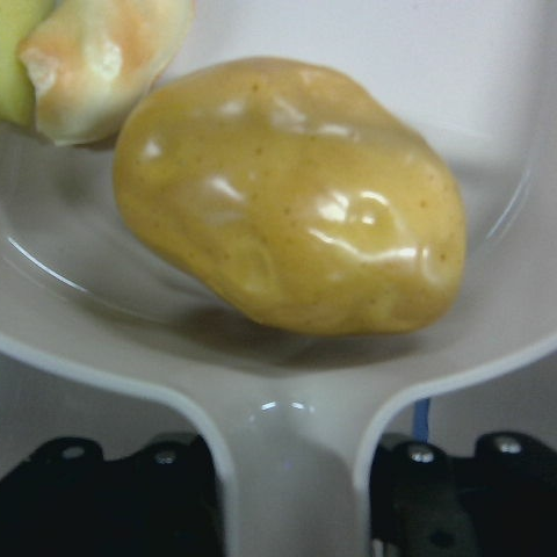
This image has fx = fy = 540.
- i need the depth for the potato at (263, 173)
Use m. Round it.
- 0.14 m
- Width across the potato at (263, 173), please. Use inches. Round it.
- 3 in
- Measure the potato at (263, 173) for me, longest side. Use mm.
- 101 mm
